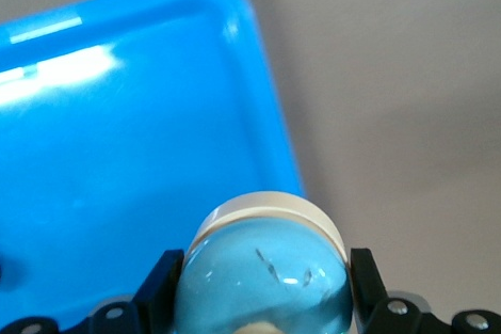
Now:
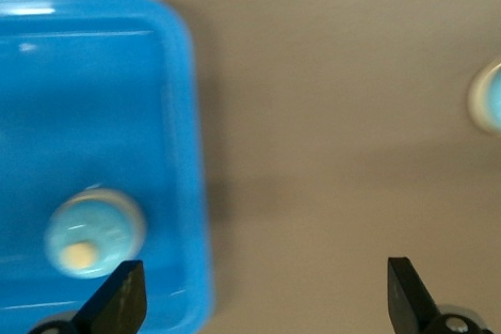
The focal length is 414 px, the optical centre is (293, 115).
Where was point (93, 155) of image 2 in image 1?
[179, 151]
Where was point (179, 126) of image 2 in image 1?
[261, 99]
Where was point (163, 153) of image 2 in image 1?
[248, 134]
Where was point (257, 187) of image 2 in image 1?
[351, 151]
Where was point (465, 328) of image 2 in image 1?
on the gripper
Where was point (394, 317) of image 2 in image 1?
on the gripper
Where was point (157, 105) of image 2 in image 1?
[231, 85]
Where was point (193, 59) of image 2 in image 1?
[258, 29]
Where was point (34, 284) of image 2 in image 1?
hidden
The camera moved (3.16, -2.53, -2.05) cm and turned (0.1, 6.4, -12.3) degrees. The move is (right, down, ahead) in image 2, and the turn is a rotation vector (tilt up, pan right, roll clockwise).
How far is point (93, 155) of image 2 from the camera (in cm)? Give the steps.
In image 1: (179, 151)
Lens distortion: small
Corrected for the turn = (179, 151) rotated by (-0.1, -6.4, 12.3) degrees = (122, 122)
Disparity in y = 122 − 155 = -33 px
Pixels from centre = 122 − 115 = 7 px
Depth = (focal length × move down − pixels from centre × move ahead) / disparity = (414 × (-2.53) − 7 × (-2.05)) / (-33) = (-1047.42 − (-14.35)) / (-33) = -1033.07 / (-33) = 31.3 cm
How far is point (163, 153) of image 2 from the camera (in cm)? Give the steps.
In image 1: (248, 134)
Lens distortion: small
Corrected for the turn = (248, 134) rotated by (-0.1, -6.4, 12.3) degrees = (198, 120)
Disparity in x = 198 − 163 = 35 px
Pixels from centre = 198 − 293 = -95 px
Depth = (focal length × move right − pixels from centre × move ahead) / disparity = (414 × 3.16 − (-95) × (-2.05)) / 35 = (1308.24 − 194.75) / 35 = 1113.49 / 35 = 31.8 cm
